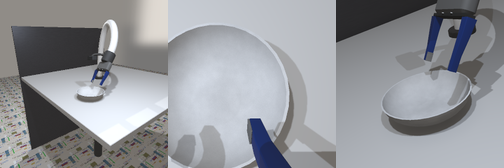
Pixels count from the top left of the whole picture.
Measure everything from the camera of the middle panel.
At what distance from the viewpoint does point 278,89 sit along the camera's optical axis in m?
0.194

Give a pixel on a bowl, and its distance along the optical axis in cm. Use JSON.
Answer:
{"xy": [212, 96], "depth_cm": 21.7}

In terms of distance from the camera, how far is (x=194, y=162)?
16.8 centimetres

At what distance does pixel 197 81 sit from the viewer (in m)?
0.221

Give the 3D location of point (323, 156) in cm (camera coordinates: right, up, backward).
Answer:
(8.6, -9.0, -20.8)

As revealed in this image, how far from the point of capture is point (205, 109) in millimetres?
212

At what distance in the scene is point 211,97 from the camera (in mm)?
217

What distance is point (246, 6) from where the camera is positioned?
0.254 metres

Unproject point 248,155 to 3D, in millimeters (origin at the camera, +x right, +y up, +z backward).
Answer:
(-4, -78, -172)

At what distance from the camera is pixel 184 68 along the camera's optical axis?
0.215m

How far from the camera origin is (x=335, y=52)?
9.48 inches
